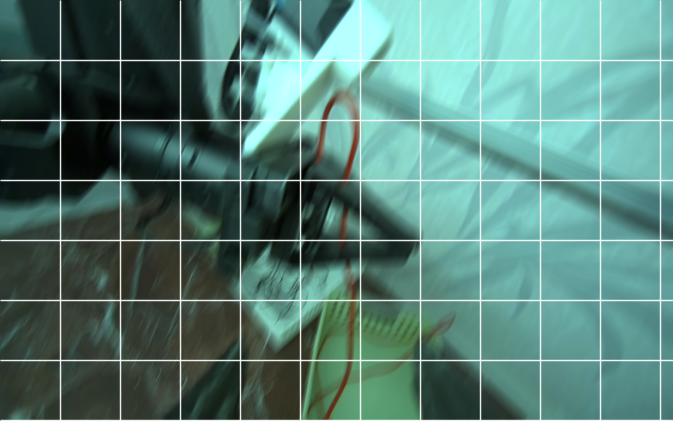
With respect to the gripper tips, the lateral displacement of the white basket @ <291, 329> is 6.0 cm to the left.
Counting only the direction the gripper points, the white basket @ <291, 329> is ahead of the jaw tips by 22.2 cm.
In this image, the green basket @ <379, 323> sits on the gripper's right.
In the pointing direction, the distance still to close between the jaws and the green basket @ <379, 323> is 26.3 cm.
